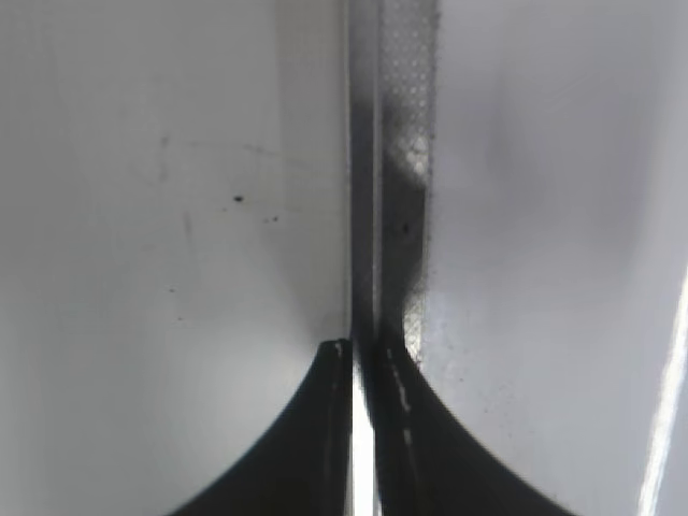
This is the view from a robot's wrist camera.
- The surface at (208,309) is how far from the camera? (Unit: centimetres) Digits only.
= 12.4
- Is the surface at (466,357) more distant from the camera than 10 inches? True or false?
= false
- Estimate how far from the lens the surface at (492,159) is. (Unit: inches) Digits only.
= 4.4
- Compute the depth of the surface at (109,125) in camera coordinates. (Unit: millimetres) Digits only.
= 109
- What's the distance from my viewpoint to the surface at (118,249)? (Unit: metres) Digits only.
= 0.119
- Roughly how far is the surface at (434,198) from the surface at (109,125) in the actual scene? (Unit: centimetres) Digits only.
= 6.9
